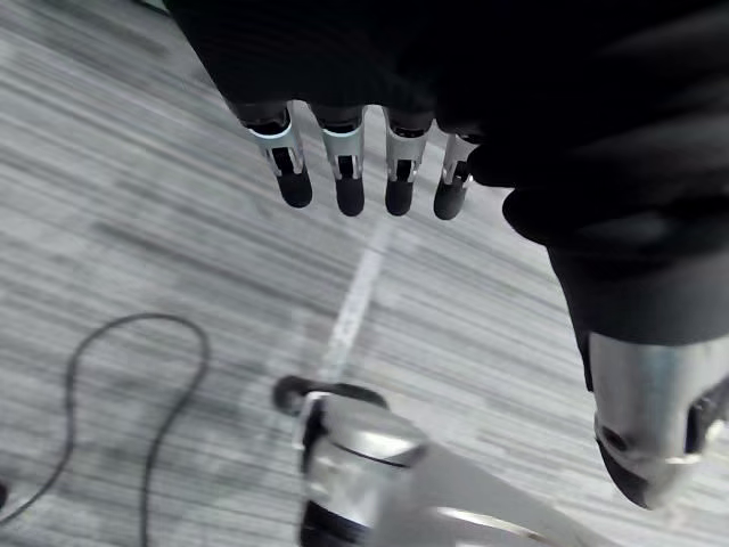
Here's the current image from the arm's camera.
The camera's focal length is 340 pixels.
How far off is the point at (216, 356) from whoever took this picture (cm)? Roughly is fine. 50 centimetres
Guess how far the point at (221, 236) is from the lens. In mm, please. 515 millimetres
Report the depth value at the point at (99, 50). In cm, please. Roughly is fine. 49 centimetres
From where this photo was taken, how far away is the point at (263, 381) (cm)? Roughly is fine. 51 centimetres
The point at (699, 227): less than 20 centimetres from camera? yes
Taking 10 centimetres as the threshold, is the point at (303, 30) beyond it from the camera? no
